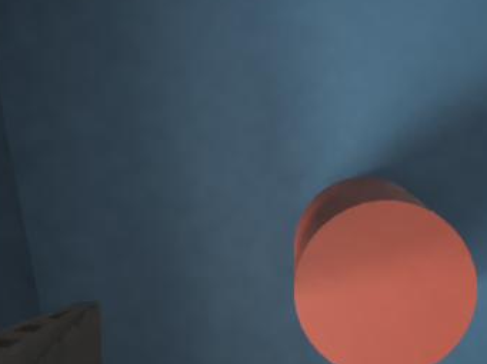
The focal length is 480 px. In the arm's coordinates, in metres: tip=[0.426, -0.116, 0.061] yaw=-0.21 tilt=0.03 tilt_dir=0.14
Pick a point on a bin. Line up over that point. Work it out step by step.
Bin: at (280, 53)
Spot straight below the gripper: (304, 307)
Offset right in the image ≈ -0.007 m
Offset up in the image ≈ 0.067 m
Image right, in the arm's axes = (cos(yaw), sin(yaw)) = (cos(-0.21), sin(-0.21)) = (0.978, -0.208)
Image up, in the arm's axes = (-sin(yaw), cos(yaw)) = (0.208, 0.978)
Move = offset right × image right + offset up × image up = -0.007 × (0.978, -0.208) + 0.067 × (0.208, 0.978) = (0.007, 0.067) m
New position = tip + move = (0.426, -0.116) + (0.007, 0.067) = (0.433, -0.049) m
Distance to move = √(0.007² + 0.067²) = 0.067 m
Lined up already (within 0.02 m)? 0.067 ≥ 0.02, so no
